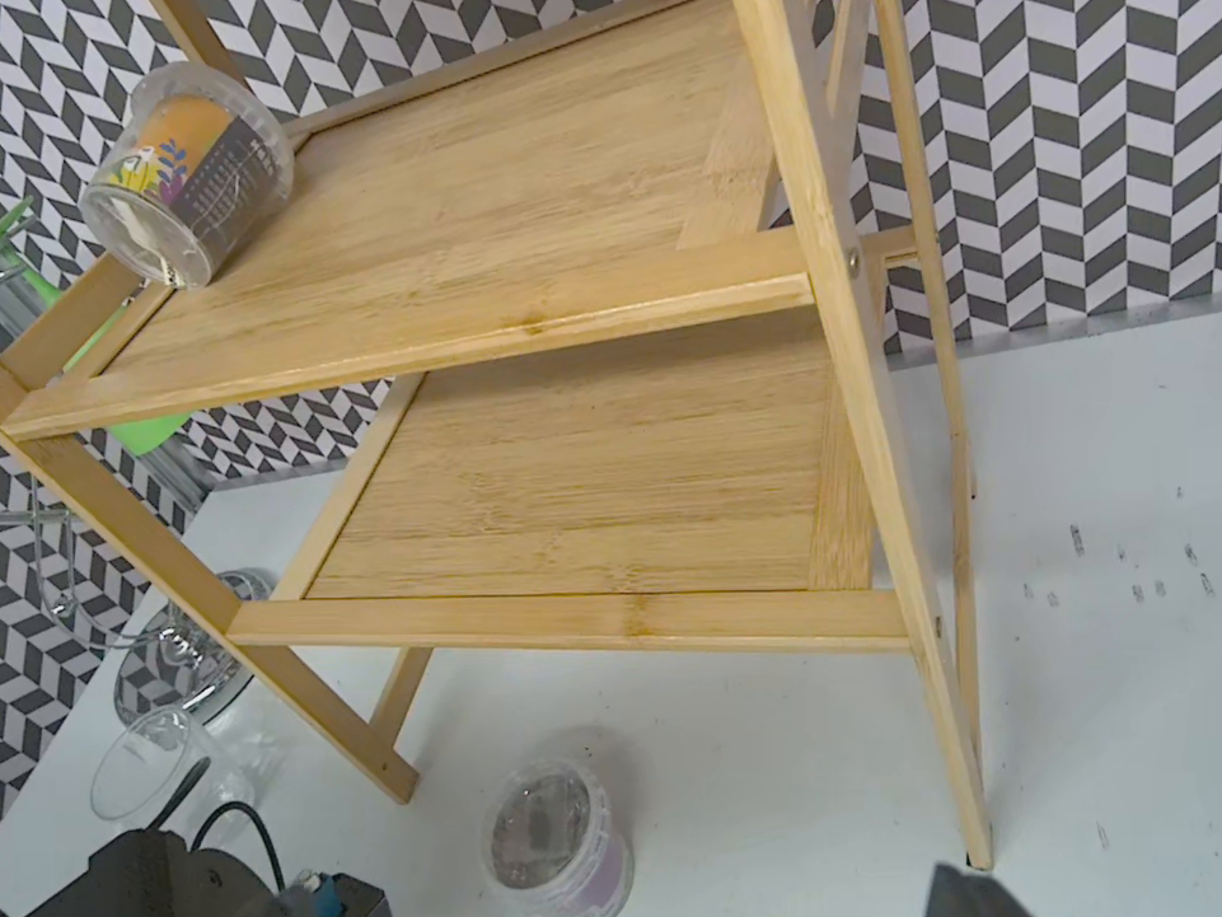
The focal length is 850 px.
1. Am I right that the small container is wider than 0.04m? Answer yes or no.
Yes.
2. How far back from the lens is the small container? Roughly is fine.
~0.35m.
